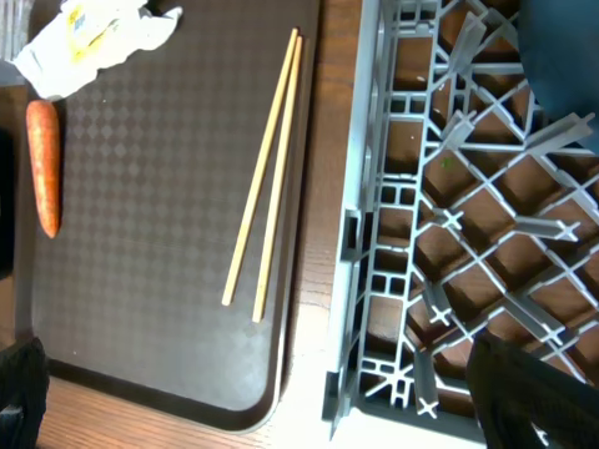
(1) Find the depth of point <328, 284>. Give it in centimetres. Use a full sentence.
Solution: Measured from the camera, point <328, 284> is 33.6 cm away.
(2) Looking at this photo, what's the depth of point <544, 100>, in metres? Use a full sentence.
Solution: Point <544, 100> is at a depth of 0.248 m.
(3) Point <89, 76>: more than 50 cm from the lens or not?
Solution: No
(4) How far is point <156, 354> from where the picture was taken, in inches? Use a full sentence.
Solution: Point <156, 354> appears at a camera distance of 14.8 in.
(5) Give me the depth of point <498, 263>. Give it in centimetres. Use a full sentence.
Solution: The range from the camera to point <498, 263> is 30.6 cm.
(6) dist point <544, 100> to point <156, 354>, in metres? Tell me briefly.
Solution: Straight-line distance, point <544, 100> to point <156, 354>: 0.366 m.
